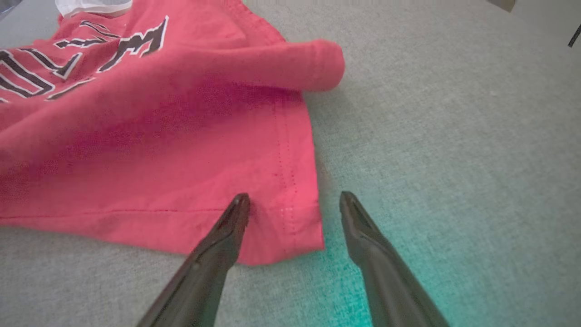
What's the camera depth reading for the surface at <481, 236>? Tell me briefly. It's 0.101 meters away.
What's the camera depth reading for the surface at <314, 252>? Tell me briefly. It's 0.106 meters away.
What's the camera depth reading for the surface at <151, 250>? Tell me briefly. It's 0.113 meters away.
